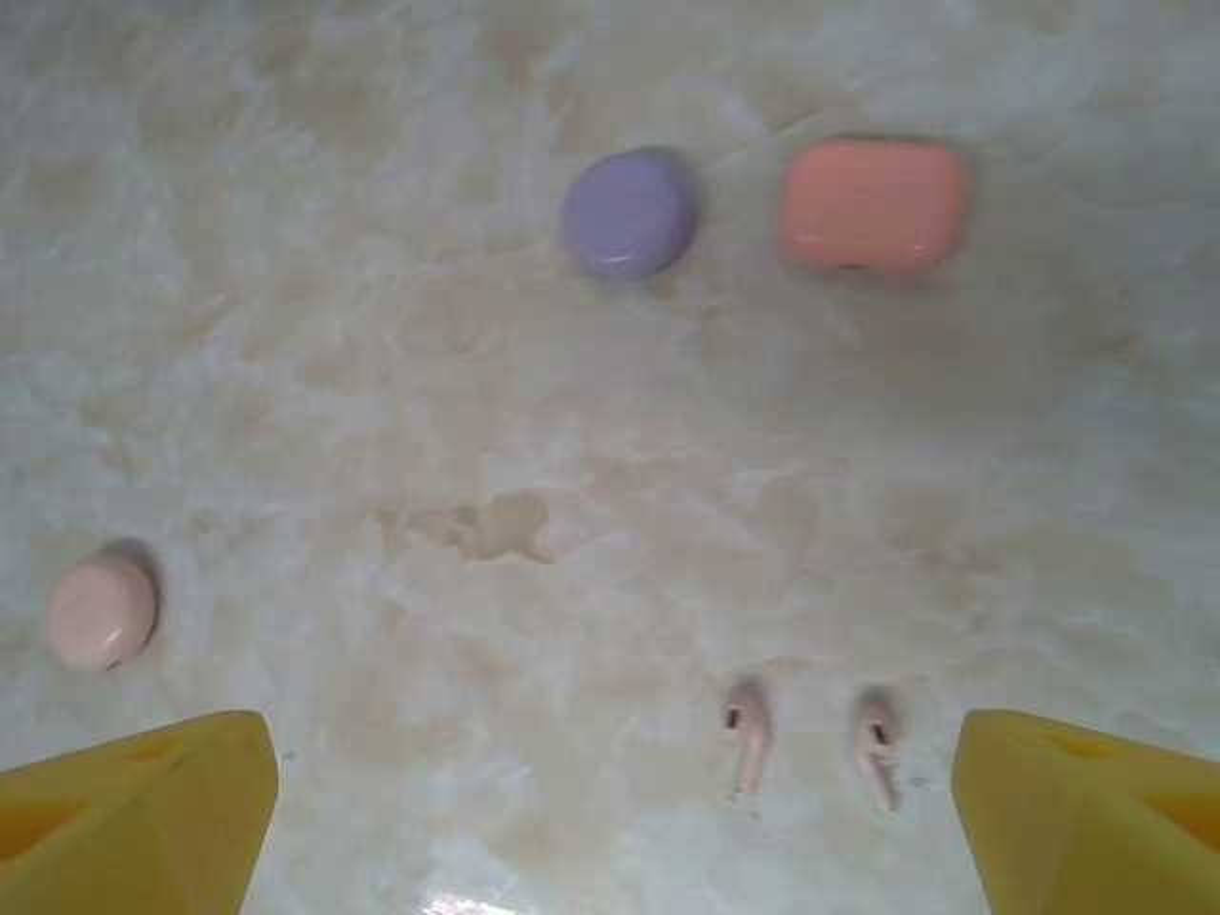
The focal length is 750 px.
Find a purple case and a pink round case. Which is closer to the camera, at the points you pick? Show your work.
Purple case: pixel (631, 214), depth ≈ 27.6 cm
Pink round case: pixel (103, 610), depth ≈ 31.8 cm
Depths: 27.6 < 31.8
Closer to the camera: purple case
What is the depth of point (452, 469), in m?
0.301
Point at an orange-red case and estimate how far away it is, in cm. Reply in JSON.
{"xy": [872, 203], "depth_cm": 24.9}
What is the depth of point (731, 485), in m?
0.267
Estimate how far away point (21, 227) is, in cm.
40.7
